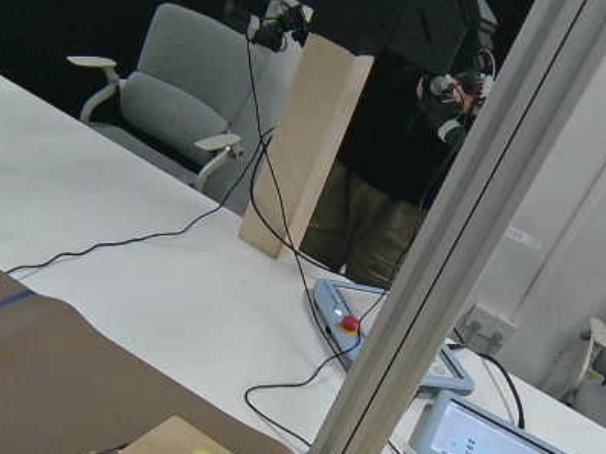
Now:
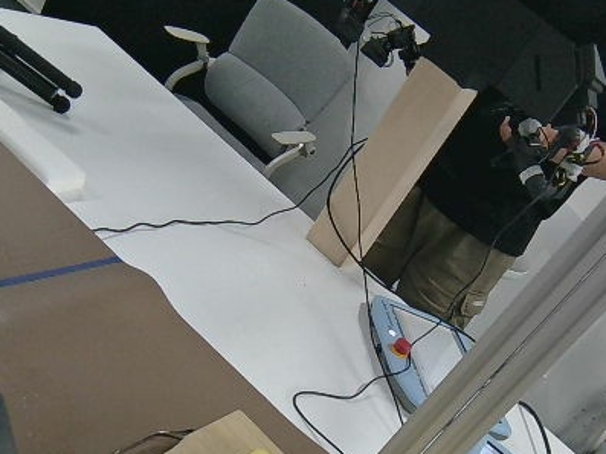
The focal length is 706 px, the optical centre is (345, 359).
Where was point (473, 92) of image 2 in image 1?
[369, 58]
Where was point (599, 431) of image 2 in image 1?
[578, 370]
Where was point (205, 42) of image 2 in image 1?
[112, 65]
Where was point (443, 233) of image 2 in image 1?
[377, 205]
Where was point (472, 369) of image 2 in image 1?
[389, 326]
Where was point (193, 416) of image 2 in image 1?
[125, 431]
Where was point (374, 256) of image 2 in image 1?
[315, 241]
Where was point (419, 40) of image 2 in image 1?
[307, 18]
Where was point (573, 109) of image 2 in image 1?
[467, 54]
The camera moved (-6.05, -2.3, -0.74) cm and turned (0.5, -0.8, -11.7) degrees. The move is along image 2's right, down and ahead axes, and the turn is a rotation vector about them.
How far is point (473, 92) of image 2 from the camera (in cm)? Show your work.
In image 1: (369, 58)
Lens distortion: small
With the camera's turn undone = (369, 58) rotated by (-0.5, 0.8, 11.7) degrees = (438, 77)
Shift in x = 438 - 473 = -35 px
Pixels from centre = 438 - 345 = 93 px
Depth = (focal length · move right - pixels from centre · move ahead) / shift = (706 · (-6.05) - 93 · (-0.74)) / (-35) = (-4271.3 - (-68.82)) / (-35) = -4202.48 / (-35) = 120.1 cm
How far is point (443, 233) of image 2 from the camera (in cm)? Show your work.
In image 1: (377, 205)
Lens distortion: small
With the camera's turn undone = (377, 205) rotated by (-0.5, 0.8, 11.7) degrees = (417, 222)
Shift in x = 417 - 443 = -26 px
Pixels from centre = 417 - 345 = 72 px
Depth = (focal length · move right - pixels from centre · move ahead) / shift = (706 · (-6.05) - 72 · (-0.74)) / (-26) = (-4271.3 - (-53.28)) / (-26) = -4218.02 / (-26) = 162.2 cm
